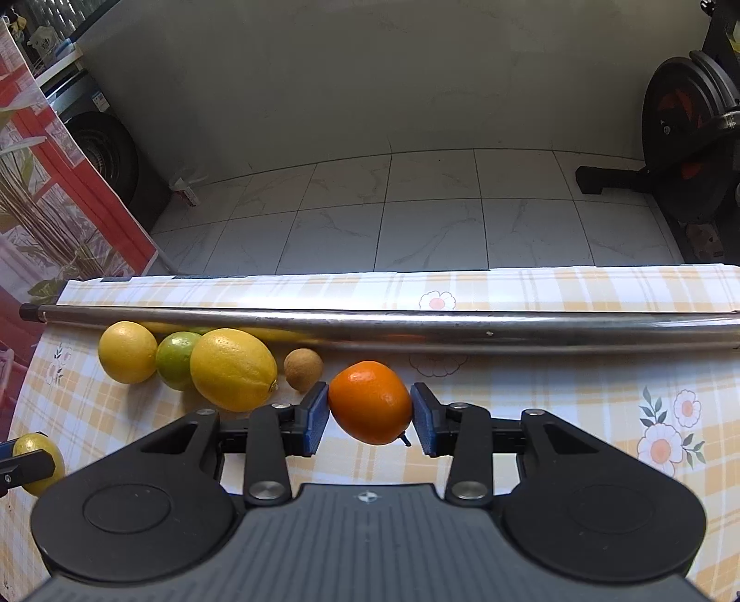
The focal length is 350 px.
If this image were projected onto a thin translucent screen, which side of the green citrus would the small orange fruit at (370, 402) seem to be on, right or left, to someone standing beside the projector?
right
In a selfie-style mirrored version of this photo, is the lemon on the right side?
yes
To make the single steel tube bump the lemon by a sideways shove, should the shove go leftward or rightward, as the camera sees it?
leftward
If the single steel tube were moved slightly leftward in the frame, would it get farther from the small brown fruit at (303, 368) in the image?
no
If the image is cropped to the columns between its left edge and the small brown fruit at (303, 368)'s center, is the green citrus's center inside the crop?
yes
Would the single steel tube need a longer hook than the small orange fruit at (370, 402) to pull it in to the camera?
yes
